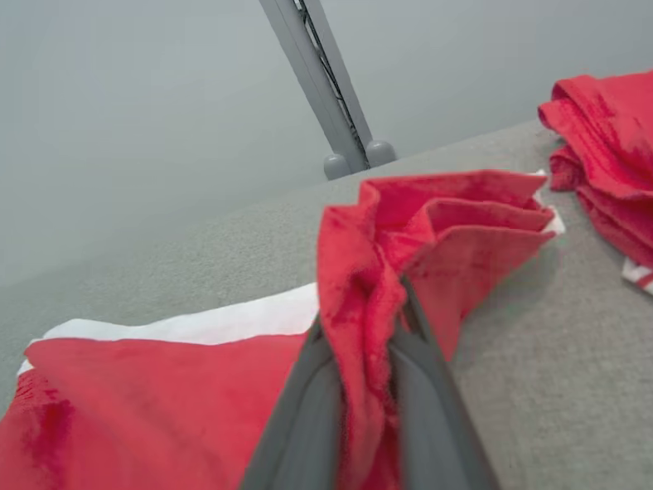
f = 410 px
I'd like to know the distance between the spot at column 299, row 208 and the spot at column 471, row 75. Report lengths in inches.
13.3 inches
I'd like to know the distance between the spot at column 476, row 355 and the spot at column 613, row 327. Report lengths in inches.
2.0 inches
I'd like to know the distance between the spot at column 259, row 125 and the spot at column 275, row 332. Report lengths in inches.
17.5 inches
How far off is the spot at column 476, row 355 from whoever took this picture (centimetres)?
15.3 centimetres
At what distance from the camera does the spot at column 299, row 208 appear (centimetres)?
30.3 centimetres
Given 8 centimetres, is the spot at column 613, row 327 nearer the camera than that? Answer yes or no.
no
